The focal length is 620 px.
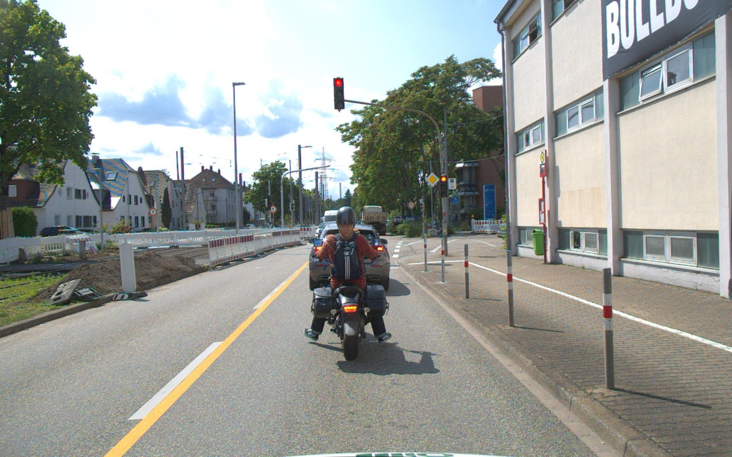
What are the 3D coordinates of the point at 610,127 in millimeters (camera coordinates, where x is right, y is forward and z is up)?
(5366, 13861, 2102)

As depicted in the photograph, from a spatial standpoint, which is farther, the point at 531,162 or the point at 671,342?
the point at 531,162

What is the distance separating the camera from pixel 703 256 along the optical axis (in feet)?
35.3

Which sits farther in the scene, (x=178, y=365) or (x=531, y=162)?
(x=531, y=162)

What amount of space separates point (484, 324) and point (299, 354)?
2.79 m

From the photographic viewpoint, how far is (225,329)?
861 cm

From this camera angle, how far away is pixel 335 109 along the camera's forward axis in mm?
23184

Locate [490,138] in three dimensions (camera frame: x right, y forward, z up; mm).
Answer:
(10165, 52639, 7067)

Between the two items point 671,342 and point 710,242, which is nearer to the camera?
point 671,342

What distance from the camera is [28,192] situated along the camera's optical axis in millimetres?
59542

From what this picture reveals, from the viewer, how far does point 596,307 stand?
31.4 feet

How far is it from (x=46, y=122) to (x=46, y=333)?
27.3 m

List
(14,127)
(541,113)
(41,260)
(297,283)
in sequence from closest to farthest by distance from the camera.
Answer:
(297,283) → (541,113) → (41,260) → (14,127)

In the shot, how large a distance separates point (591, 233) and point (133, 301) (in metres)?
11.1

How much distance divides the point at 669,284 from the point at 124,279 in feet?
40.0

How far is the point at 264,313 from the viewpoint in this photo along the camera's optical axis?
33.2 feet

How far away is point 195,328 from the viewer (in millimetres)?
8983

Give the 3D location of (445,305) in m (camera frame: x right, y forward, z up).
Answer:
(1.33, 11.20, -1.40)

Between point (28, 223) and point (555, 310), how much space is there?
43919mm

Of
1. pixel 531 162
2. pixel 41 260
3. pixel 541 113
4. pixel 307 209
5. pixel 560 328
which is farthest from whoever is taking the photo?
pixel 307 209

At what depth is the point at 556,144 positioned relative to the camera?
17.9 meters

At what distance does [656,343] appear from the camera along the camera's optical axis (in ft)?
22.0

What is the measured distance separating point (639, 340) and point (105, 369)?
19.4 ft
